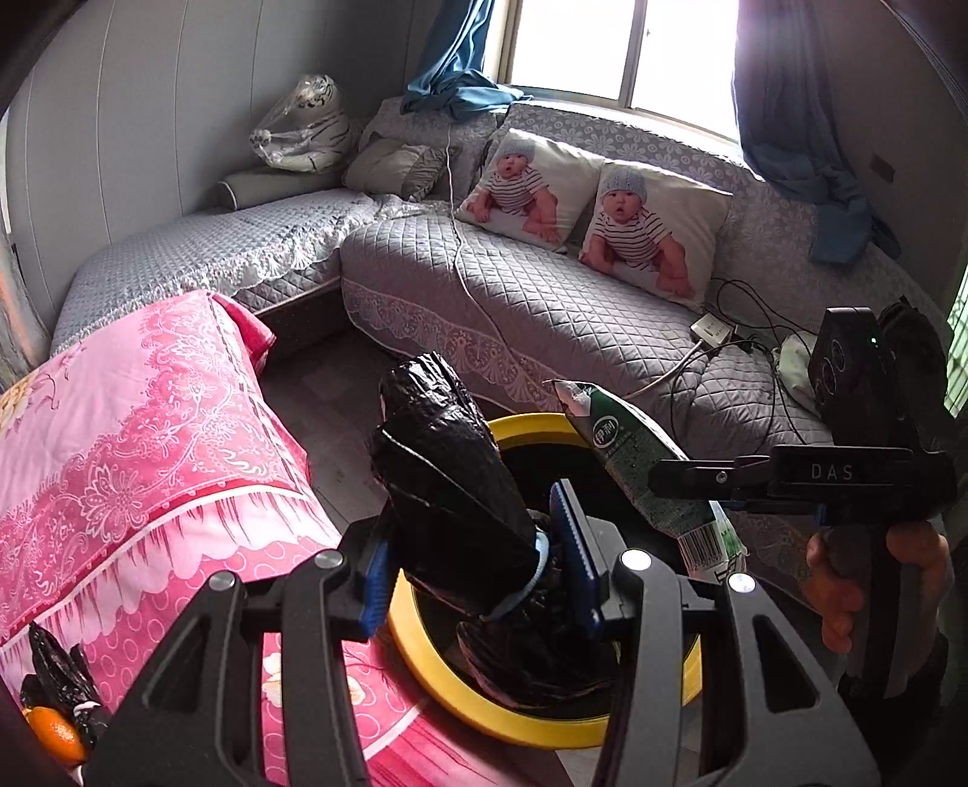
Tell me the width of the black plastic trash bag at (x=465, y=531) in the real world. ~0.033 meters
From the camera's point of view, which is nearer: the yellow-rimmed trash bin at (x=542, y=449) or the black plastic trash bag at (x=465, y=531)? the black plastic trash bag
